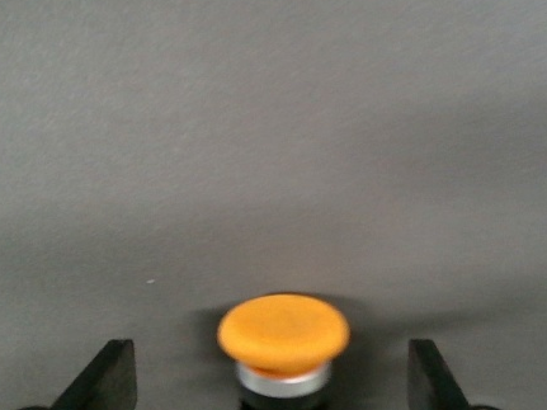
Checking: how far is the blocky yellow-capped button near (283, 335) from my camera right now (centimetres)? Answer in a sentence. The estimated depth of the blocky yellow-capped button near (283, 335) from the camera is 14.8 centimetres.
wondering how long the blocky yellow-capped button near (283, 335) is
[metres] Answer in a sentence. The estimate for the length of the blocky yellow-capped button near (283, 335) is 0.040 metres.
